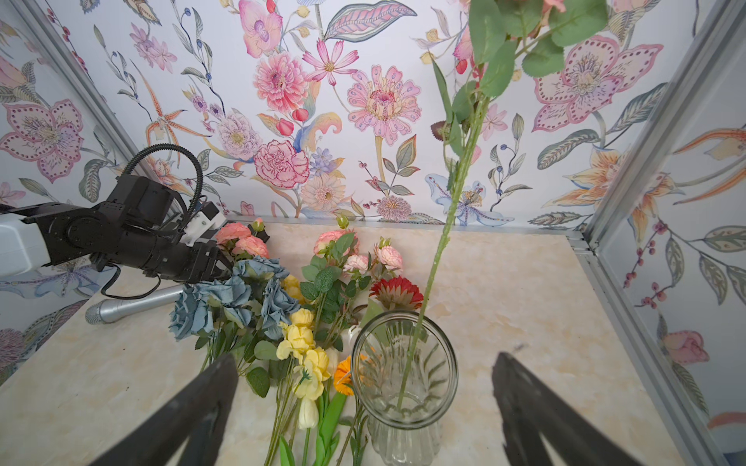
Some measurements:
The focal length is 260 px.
<question>If the image gets a direction arrow showing which way the gripper must move to reach the red bloom at (397,293), does it point left or right?
(A) left (B) right</question>
<answer>B</answer>
<question>Suppose a leash fixed at the camera lets a toy go as far as the red bloom at (397,293) at most. Could the toy get to the vase at (374,384)?
(A) yes (B) no</question>
<answer>A</answer>
